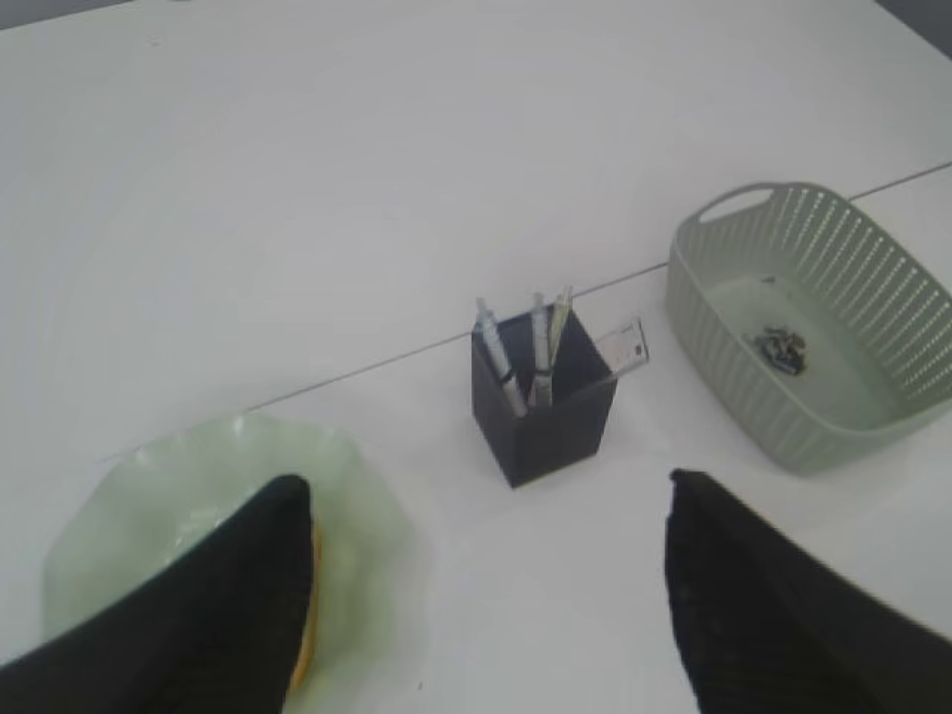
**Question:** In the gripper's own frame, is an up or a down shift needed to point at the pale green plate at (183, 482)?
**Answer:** Down

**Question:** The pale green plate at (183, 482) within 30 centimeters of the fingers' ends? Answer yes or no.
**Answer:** No

